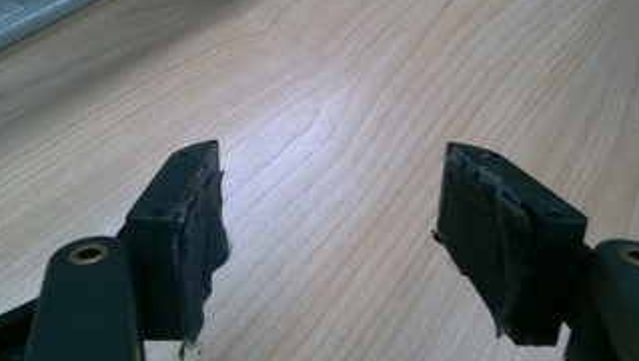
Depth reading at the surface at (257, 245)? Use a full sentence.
Measured from the camera, the surface at (257, 245) is 15.9 cm away.
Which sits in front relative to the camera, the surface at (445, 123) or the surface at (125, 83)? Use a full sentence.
Between the surface at (445, 123) and the surface at (125, 83), the one more in the foreground is the surface at (125, 83).
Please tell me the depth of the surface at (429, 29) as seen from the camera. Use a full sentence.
Measured from the camera, the surface at (429, 29) is 24.1 cm away.
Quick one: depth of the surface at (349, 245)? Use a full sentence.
From where the picture was taken, the surface at (349, 245) is about 16.9 cm away.
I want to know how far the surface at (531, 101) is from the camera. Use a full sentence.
The distance between the lens and the surface at (531, 101) is 23.6 cm.
